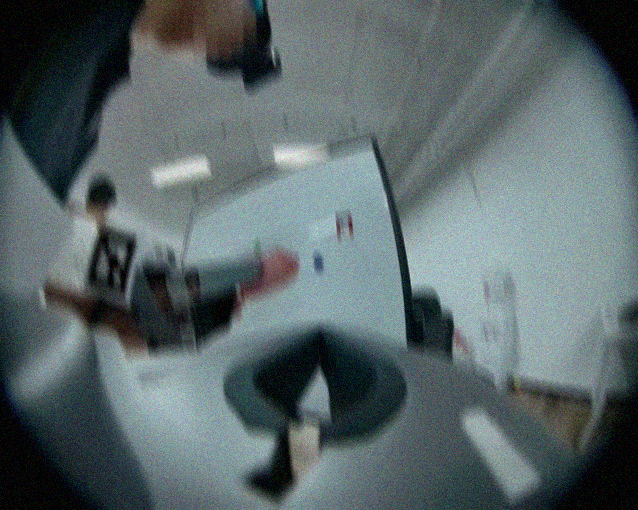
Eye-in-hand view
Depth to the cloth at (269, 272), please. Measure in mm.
It's 182 millimeters away.
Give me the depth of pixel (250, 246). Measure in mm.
Somewhere near 547 millimeters.
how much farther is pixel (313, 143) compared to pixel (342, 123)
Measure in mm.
390 millimeters.
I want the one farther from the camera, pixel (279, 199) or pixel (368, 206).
Probably pixel (279, 199).
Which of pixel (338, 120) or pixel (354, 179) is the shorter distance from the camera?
Looks like pixel (354, 179).
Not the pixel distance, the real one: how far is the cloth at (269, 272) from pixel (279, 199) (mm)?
Around 441 millimeters, point to point.
